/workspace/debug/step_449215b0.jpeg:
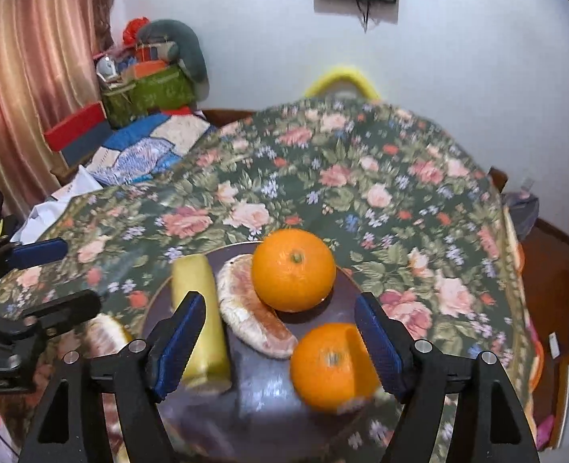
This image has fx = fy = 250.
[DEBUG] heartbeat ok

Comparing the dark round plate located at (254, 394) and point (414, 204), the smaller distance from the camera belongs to the dark round plate located at (254, 394).
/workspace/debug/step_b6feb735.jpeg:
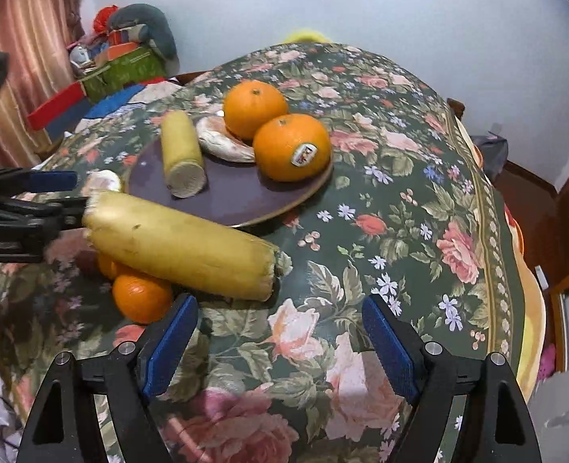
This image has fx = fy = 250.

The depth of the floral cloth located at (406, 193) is 20.4 centimetres.
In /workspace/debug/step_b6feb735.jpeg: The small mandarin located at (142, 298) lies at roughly 11.3 centimetres from the camera.
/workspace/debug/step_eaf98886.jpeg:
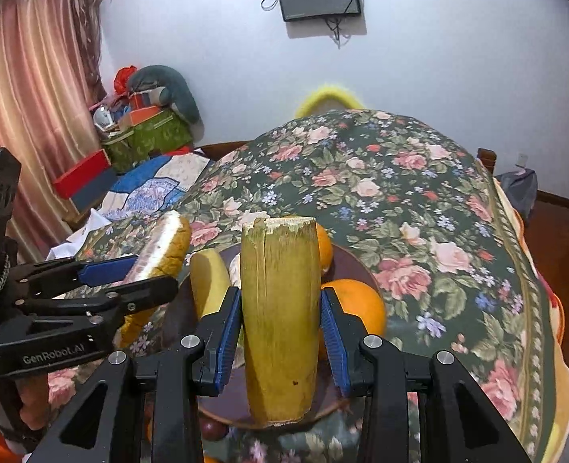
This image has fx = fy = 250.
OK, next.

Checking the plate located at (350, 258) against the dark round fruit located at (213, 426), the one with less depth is the dark round fruit.
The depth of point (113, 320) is 9.2 centimetres.
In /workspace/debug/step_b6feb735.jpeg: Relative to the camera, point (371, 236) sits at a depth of 17.2 centimetres.
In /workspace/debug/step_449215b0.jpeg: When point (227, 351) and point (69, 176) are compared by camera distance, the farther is point (69, 176).
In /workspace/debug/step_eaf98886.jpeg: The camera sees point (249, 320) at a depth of 10.5 centimetres.
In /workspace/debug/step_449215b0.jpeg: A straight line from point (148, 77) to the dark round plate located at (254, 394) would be 154.2 centimetres long.
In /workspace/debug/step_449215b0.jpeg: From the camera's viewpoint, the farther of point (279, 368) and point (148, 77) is point (148, 77).
